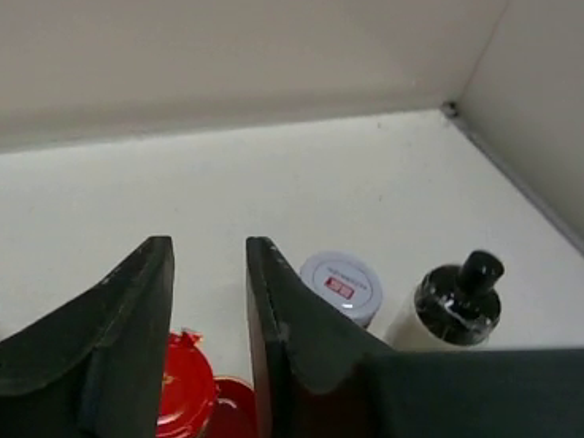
depth of the jar located at (183, 397)
Roughly is fine.
32 cm.
